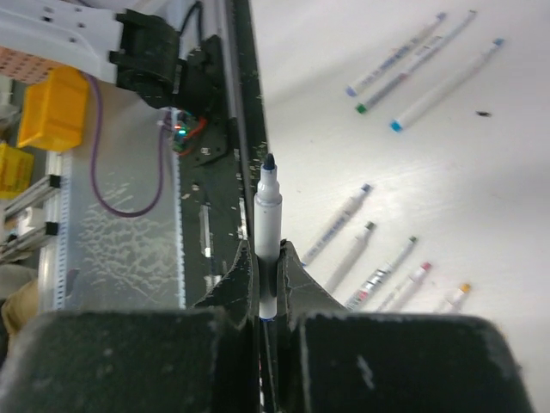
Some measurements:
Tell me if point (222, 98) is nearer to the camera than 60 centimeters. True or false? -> True.
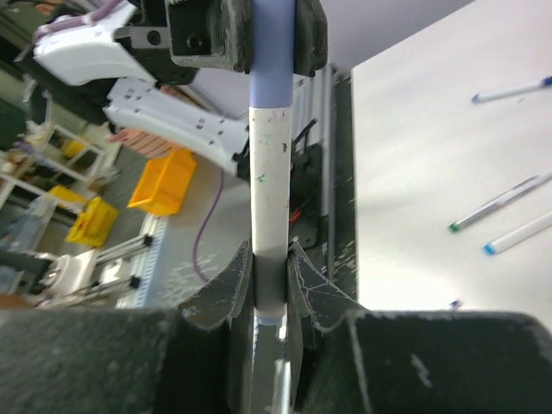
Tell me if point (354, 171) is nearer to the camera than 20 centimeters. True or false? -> False.
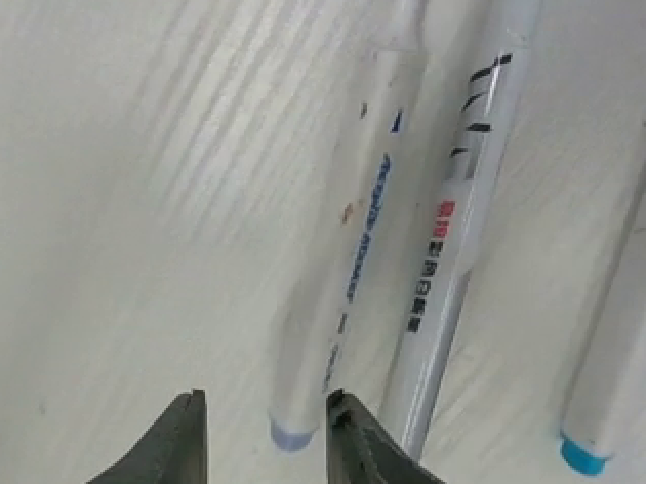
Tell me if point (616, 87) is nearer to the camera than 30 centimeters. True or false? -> True.
